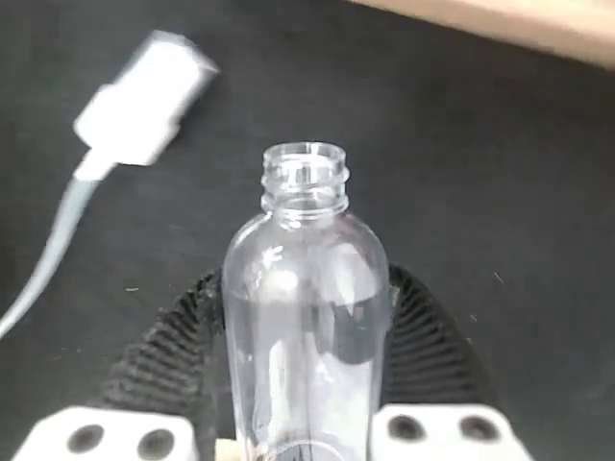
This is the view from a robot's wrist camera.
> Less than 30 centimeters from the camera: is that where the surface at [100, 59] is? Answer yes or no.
yes
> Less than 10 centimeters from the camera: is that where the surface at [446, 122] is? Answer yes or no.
no
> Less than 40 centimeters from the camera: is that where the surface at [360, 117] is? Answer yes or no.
yes
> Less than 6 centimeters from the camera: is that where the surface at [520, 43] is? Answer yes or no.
no
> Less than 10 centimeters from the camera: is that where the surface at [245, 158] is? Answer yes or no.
no
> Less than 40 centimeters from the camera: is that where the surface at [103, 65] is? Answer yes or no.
yes
